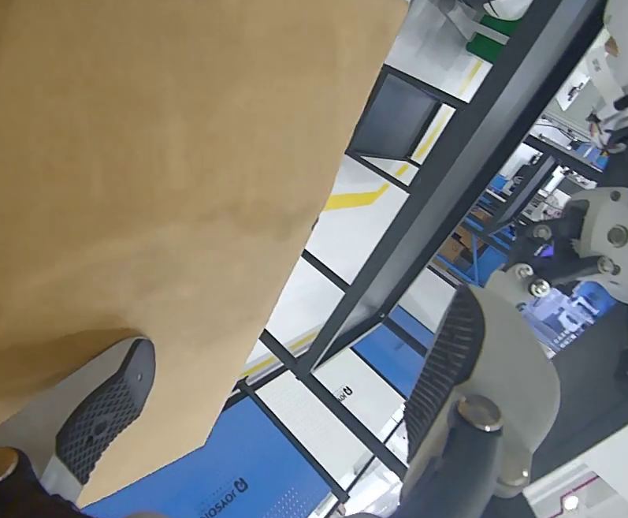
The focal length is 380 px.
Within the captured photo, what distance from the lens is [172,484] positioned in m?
2.044

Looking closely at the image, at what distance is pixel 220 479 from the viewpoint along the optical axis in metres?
2.198

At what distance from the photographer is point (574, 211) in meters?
0.225

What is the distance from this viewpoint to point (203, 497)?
208.0 centimetres

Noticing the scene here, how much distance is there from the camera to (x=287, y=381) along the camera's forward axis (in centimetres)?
300.6

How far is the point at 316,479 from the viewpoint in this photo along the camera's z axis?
8.267 ft

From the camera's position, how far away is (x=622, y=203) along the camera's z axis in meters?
0.205

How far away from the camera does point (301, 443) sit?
2.647 meters

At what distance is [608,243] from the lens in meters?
0.209
